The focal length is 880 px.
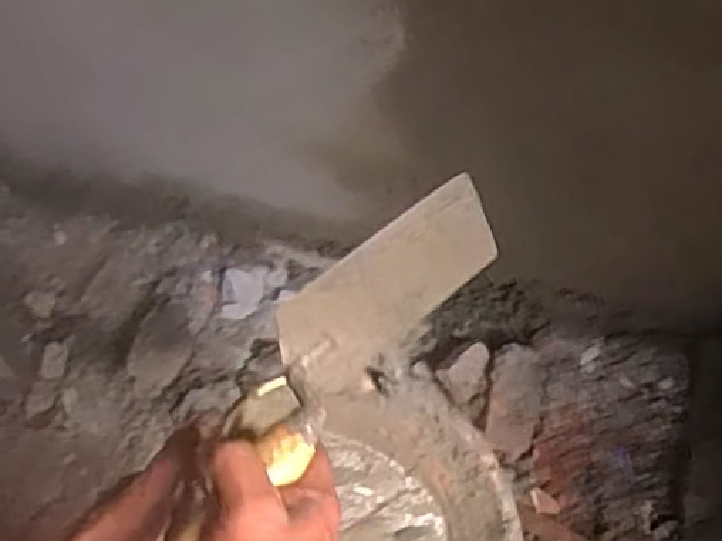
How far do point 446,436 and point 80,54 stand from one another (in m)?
0.688

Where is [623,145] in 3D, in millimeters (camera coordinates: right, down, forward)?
(319, -151, 1058)

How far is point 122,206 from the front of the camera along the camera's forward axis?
1.344m

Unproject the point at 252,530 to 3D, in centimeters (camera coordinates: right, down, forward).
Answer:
(-4.9, 11.8, 39.8)

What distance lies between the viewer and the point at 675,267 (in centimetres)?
117.8

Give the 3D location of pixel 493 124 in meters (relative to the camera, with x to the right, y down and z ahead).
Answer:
(0.159, -0.173, 1.050)

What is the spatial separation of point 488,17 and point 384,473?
0.467 metres

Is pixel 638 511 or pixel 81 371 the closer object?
pixel 638 511

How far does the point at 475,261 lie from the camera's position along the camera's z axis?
0.514 meters

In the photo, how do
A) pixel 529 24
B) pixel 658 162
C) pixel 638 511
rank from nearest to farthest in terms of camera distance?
pixel 529 24
pixel 658 162
pixel 638 511

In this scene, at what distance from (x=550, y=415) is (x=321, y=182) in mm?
457

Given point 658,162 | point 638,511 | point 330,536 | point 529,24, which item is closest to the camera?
point 330,536

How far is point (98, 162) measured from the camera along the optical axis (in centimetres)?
129.0

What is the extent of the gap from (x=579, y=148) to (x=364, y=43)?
1.005 ft

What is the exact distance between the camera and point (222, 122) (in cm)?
115.0

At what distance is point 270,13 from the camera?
93.3 centimetres

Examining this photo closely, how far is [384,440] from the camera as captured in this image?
2.388 feet

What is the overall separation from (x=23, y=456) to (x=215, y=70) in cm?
61.7

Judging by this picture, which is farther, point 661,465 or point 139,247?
point 139,247

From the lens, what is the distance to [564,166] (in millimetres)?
1097

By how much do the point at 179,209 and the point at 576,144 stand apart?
0.597 m

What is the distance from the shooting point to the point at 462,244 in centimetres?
49.8

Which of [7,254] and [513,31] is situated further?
[7,254]
